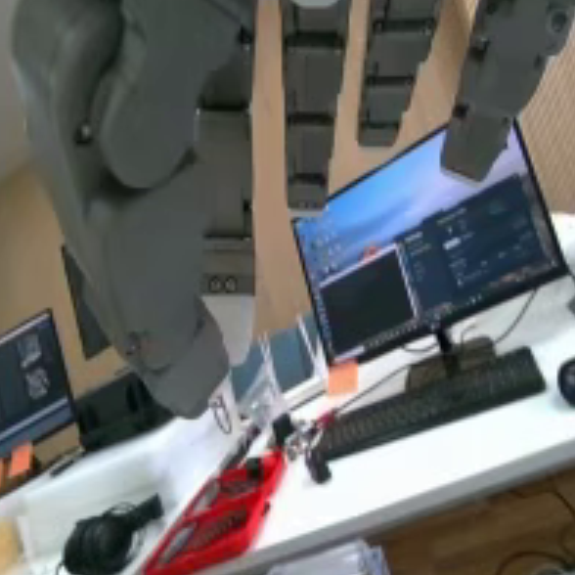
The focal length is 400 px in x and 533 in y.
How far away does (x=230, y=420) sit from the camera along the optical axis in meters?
1.25

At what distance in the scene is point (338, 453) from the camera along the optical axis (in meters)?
0.79

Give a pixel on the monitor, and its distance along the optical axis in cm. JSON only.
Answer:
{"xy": [300, 247], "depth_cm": 104.9}

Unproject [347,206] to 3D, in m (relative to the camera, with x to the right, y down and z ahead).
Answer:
(0.149, -0.151, 0.994)

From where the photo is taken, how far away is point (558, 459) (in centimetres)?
51.0

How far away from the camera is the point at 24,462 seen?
4.649ft

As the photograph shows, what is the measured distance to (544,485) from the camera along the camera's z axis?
161.5 centimetres

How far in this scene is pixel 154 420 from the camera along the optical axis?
41.73 inches

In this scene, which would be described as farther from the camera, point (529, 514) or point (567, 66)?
point (567, 66)

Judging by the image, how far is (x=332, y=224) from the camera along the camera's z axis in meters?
1.01

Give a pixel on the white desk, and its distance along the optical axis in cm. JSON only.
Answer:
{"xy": [397, 467], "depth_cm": 65.3}

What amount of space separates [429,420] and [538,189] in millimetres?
434

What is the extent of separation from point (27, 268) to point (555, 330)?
4194 mm

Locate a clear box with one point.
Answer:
(327,561)

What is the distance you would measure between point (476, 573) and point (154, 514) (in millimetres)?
1160

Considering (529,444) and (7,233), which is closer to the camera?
(529,444)

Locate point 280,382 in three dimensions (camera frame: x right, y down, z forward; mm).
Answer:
(-45, 449, 2528)

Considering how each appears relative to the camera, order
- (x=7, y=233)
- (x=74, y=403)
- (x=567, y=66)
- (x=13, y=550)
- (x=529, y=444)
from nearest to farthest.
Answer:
(x=529, y=444)
(x=13, y=550)
(x=74, y=403)
(x=567, y=66)
(x=7, y=233)

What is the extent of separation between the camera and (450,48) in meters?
2.46

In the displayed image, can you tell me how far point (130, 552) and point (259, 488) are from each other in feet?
1.02
